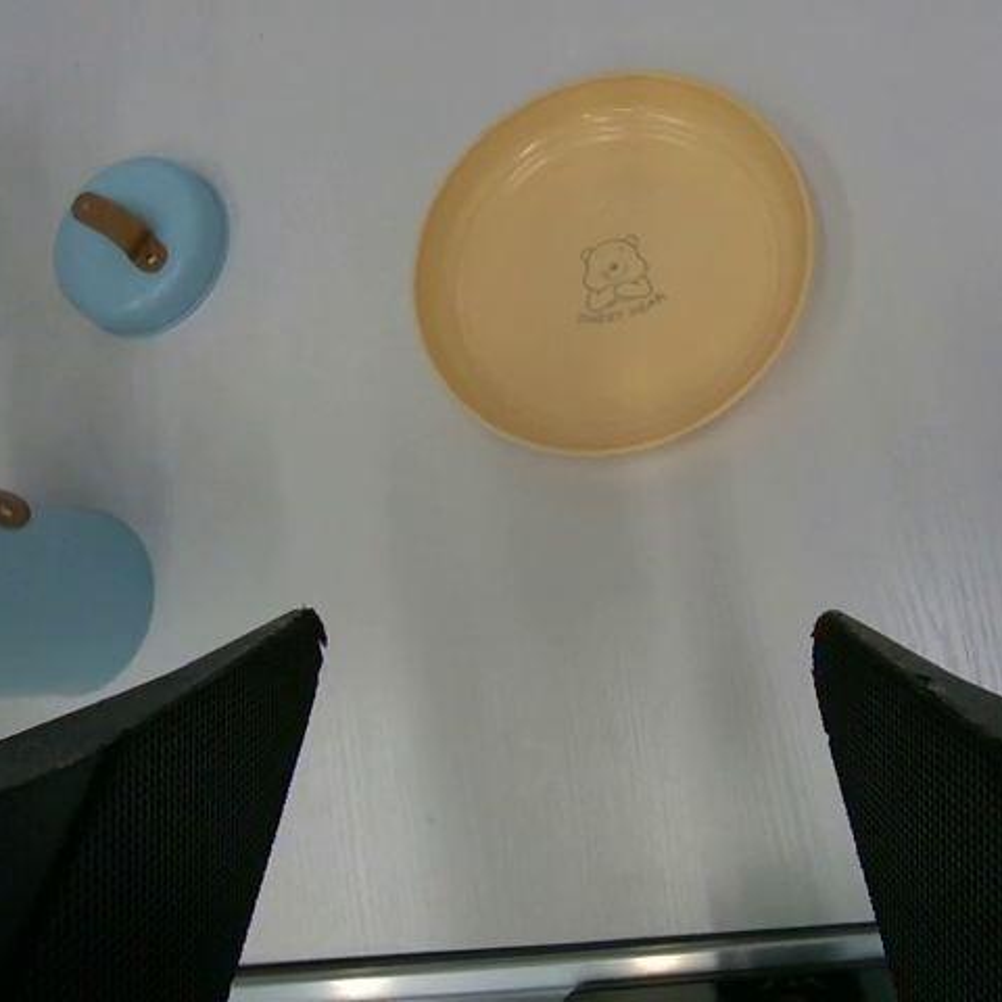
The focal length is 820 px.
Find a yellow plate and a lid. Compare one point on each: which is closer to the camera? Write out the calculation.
Yellow plate: at (618, 245), depth ≈ 41.6 cm
Lid: at (142, 239), depth ≈ 46.2 cm
Depths: 41.6 < 46.2
Closer: yellow plate
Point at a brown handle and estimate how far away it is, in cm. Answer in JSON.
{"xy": [101, 213], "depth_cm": 46.7}
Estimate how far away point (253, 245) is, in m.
0.479
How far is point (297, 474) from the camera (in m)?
0.444
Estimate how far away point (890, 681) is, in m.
0.111
